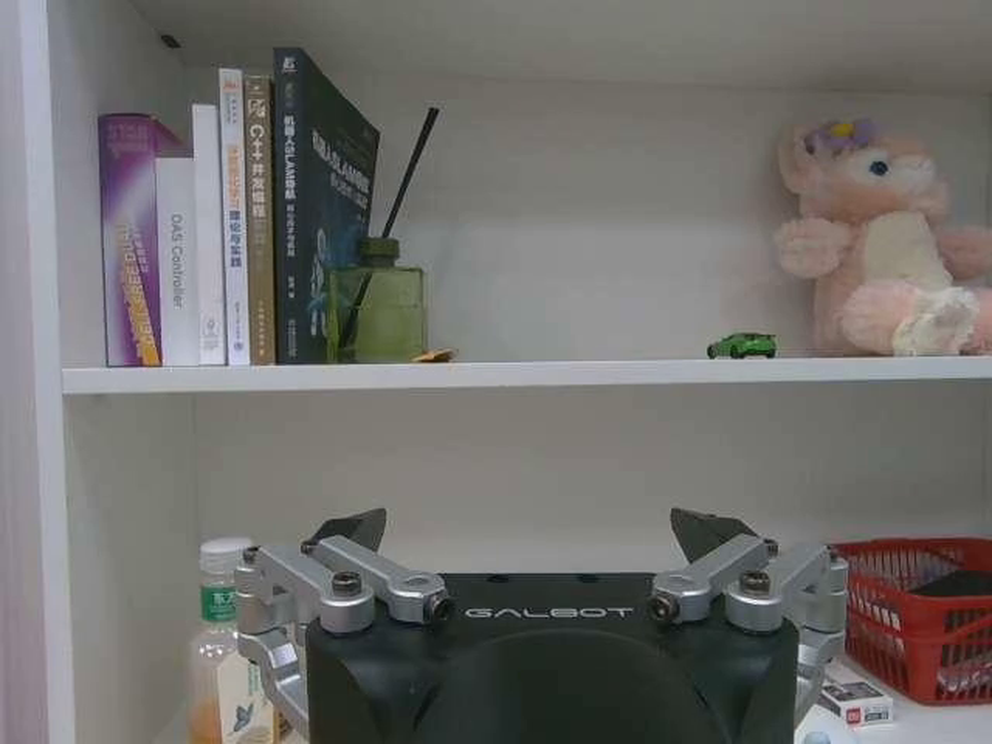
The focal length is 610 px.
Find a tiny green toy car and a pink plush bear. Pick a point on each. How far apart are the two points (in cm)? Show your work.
Tiny green toy car: pixel (738, 344), depth ≈ 56.1 cm
Pink plush bear: pixel (884, 262), depth ≈ 61.9 cm
Offset in the image plane ≈ 19.5 cm
Depth offset = 61.9 - 56.1 = 5.8 cm
Distance = sqrt(offset in the image plane^2 + depth offset^2) = sqrt(19.5^2 + 5.8^2) = 20.3 cm
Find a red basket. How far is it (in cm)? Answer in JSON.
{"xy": [927, 644], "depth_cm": 58.1}
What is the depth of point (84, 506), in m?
0.457
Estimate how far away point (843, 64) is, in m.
0.664
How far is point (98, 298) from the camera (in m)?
0.481
